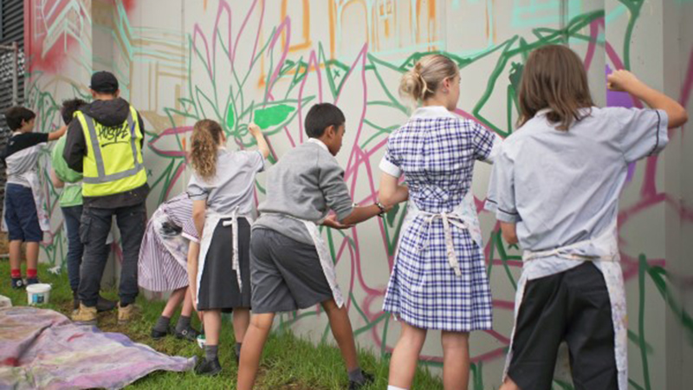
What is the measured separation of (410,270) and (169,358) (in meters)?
1.97

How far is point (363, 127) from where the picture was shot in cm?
392

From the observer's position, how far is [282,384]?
3.70 meters

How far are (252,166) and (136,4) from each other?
298 cm

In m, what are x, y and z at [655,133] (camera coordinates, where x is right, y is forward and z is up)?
(1.00, 2.10, 0.20)

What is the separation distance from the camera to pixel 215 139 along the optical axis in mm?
3957

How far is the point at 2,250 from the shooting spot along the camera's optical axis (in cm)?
909

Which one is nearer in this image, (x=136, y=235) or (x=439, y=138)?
(x=439, y=138)

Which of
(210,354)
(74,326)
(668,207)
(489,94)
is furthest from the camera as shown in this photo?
(74,326)

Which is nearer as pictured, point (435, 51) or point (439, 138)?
point (439, 138)

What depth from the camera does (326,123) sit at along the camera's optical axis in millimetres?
3262

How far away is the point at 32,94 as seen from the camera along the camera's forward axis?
8633mm

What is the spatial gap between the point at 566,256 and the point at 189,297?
309 cm

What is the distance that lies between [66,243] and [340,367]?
4950 millimetres

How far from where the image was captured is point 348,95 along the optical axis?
401 cm

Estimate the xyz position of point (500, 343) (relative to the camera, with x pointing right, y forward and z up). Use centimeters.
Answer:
(75, 318, -73)

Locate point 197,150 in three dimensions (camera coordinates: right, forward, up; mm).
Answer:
(-887, 3883, 266)

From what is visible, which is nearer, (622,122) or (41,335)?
(622,122)

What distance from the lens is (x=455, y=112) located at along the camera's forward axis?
11.1ft

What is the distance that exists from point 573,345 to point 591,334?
8cm

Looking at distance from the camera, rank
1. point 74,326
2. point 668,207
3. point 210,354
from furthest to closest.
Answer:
point 74,326, point 210,354, point 668,207

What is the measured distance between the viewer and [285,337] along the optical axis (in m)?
4.41

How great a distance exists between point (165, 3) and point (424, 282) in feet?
13.6
